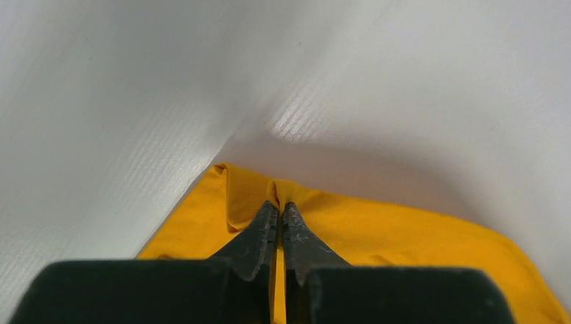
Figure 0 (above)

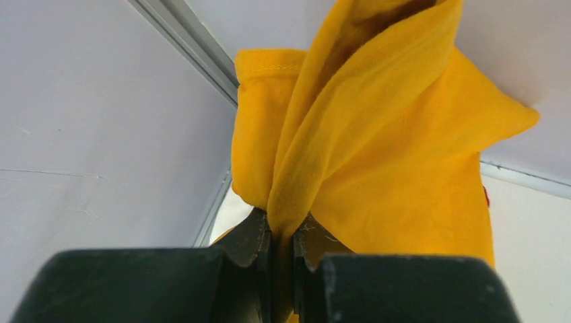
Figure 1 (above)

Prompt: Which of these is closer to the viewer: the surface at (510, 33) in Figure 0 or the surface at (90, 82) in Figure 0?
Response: The surface at (90, 82) in Figure 0.

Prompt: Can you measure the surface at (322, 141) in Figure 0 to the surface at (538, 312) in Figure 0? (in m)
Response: 0.254 meters or so.

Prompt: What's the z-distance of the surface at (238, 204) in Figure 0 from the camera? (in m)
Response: 0.197 meters or so.

